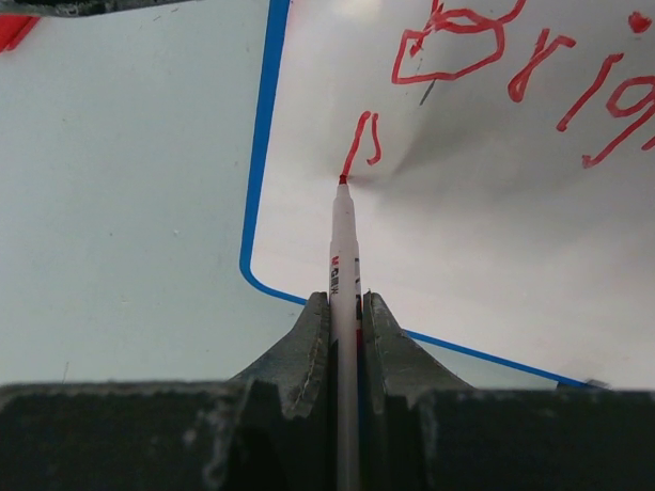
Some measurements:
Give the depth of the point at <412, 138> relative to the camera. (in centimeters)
16 cm
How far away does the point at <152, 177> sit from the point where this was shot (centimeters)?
27 cm
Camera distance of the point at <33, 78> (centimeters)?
26 cm
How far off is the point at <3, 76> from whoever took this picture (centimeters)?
26 cm
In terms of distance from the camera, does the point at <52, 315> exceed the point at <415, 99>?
Yes
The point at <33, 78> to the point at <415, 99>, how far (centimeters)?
23 cm
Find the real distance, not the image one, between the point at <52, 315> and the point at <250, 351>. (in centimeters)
11 cm
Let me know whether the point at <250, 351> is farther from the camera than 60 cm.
No
